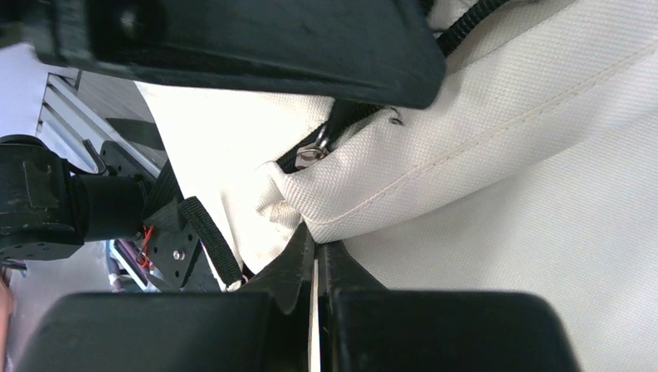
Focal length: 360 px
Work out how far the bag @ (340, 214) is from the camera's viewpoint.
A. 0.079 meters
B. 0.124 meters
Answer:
B
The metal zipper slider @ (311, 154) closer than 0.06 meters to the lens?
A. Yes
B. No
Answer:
B
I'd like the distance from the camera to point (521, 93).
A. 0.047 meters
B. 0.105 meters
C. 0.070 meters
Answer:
B
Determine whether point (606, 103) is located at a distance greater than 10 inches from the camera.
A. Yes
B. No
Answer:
B
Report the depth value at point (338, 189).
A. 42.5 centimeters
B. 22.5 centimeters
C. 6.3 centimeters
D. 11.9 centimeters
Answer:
D
